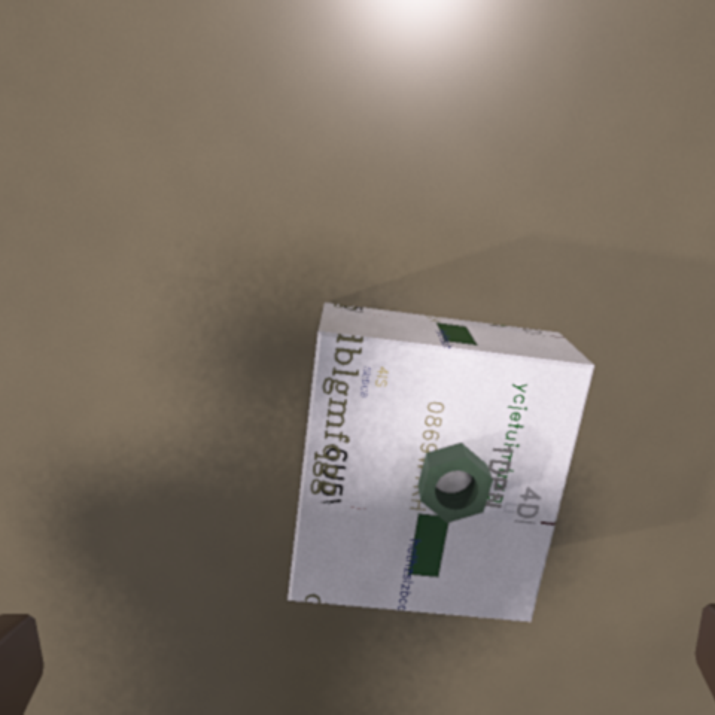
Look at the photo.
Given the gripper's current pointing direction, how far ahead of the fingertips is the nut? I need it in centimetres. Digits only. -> 7.8
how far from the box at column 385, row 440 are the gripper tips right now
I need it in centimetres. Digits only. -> 8.2
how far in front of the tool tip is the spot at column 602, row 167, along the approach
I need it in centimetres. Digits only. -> 11.3
